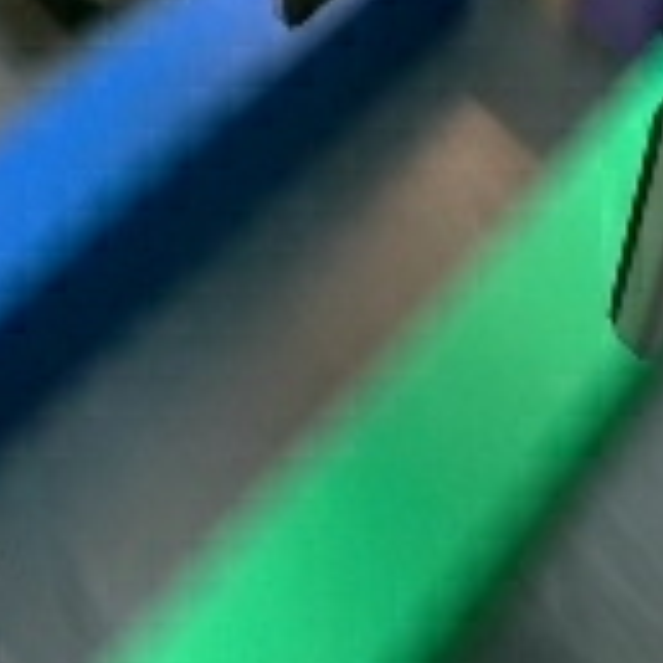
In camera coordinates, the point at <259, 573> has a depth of 16 centimeters.
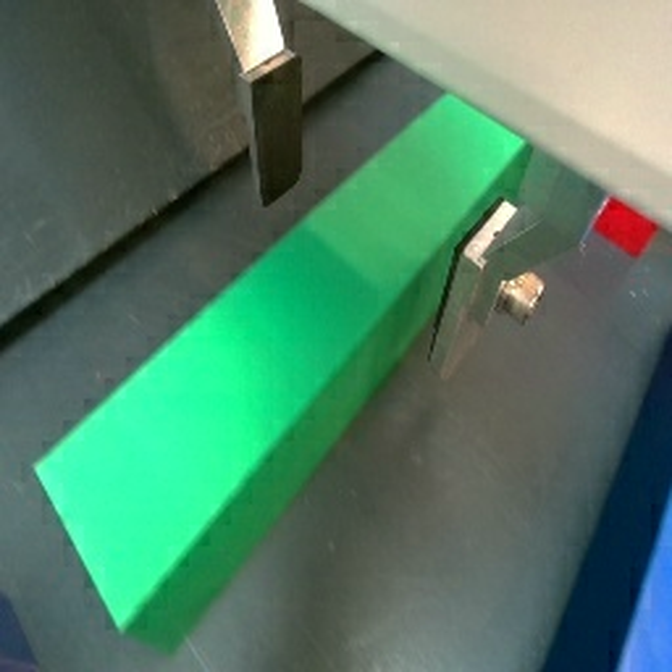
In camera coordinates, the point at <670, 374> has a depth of 14 centimeters.
